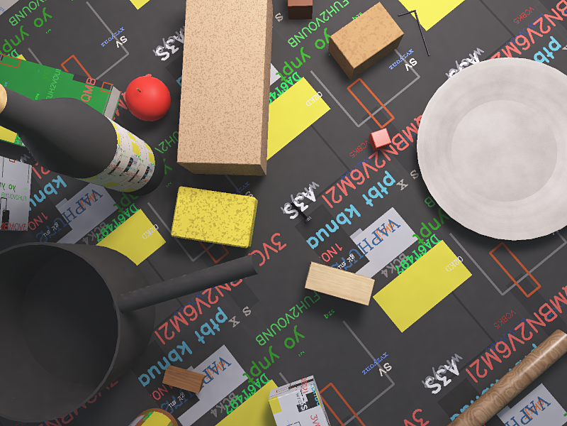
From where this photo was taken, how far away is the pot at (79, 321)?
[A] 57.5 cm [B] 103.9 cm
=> [A]
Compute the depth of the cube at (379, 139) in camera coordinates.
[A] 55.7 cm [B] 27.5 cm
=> [A]
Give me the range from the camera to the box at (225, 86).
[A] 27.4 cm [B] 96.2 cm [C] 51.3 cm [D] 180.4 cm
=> [C]
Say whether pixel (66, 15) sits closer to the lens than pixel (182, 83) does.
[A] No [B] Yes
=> [A]
